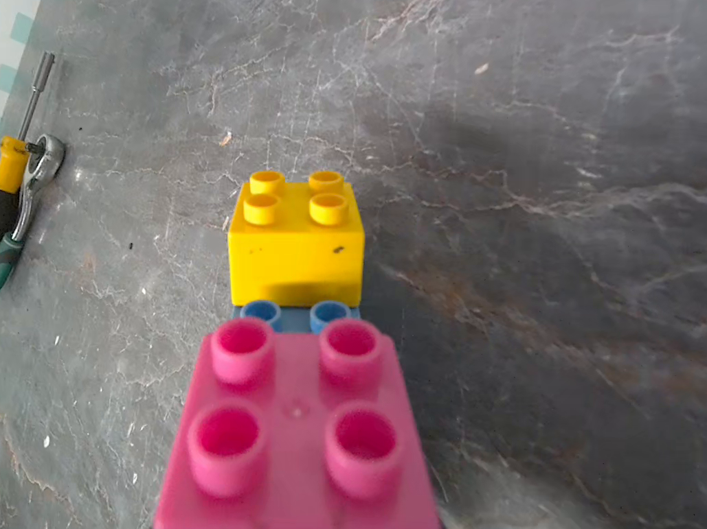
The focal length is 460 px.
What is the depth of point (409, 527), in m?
0.052
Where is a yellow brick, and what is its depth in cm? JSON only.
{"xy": [298, 229], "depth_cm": 10.9}
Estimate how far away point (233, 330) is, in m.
0.076
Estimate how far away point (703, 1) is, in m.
0.108
